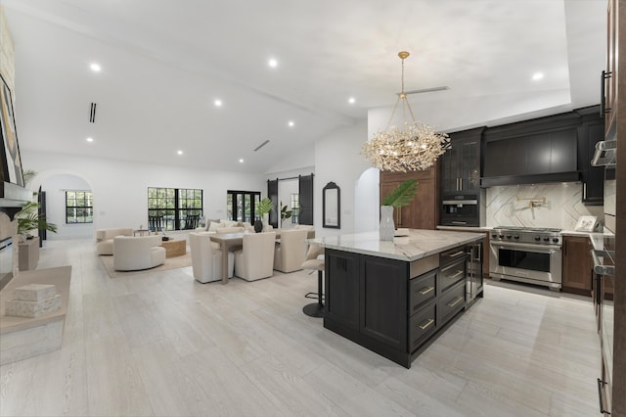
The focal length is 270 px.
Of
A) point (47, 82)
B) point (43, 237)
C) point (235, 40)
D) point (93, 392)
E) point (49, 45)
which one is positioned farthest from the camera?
point (43, 237)

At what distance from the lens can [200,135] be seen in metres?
8.12

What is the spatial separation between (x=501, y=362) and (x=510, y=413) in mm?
653

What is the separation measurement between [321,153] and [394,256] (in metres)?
6.76

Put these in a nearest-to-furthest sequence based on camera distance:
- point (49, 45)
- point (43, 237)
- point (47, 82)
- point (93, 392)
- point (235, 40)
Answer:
1. point (93, 392)
2. point (235, 40)
3. point (49, 45)
4. point (47, 82)
5. point (43, 237)

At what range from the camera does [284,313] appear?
10.7 feet

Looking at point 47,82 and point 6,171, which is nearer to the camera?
point 6,171

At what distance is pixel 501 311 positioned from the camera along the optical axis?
3.34 metres

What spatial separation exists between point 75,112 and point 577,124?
9735mm

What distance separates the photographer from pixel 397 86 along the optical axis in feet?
15.1

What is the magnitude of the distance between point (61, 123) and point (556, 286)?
10.7m

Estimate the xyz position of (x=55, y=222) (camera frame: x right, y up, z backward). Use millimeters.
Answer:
(-10513, -579, -10875)

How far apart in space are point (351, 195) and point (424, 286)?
5291mm

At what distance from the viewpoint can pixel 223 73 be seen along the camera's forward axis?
467cm

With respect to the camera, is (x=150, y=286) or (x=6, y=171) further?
(x=150, y=286)

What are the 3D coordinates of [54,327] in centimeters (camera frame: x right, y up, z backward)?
(-235, -108, -243)

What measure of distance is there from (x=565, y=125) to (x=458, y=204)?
1908mm

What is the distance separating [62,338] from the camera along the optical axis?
254cm

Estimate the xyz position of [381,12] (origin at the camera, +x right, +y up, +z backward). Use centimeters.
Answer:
(71, 202, -274)

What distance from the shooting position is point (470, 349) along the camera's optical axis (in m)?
2.47

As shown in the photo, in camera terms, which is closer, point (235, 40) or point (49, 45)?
point (235, 40)

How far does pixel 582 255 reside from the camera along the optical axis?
3.81 meters

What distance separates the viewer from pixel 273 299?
12.4 ft
